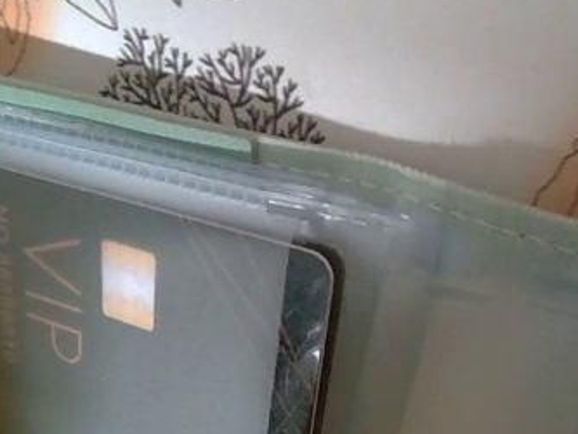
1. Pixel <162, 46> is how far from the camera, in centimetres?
roughly 9.1 centimetres
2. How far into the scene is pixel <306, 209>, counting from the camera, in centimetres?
roughly 8.2 centimetres
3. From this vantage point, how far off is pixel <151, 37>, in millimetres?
roughly 92 millimetres
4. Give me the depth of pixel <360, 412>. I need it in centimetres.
roughly 8.8 centimetres
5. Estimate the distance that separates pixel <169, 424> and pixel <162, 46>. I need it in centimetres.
roughly 5.4 centimetres
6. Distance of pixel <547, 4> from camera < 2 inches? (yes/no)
no
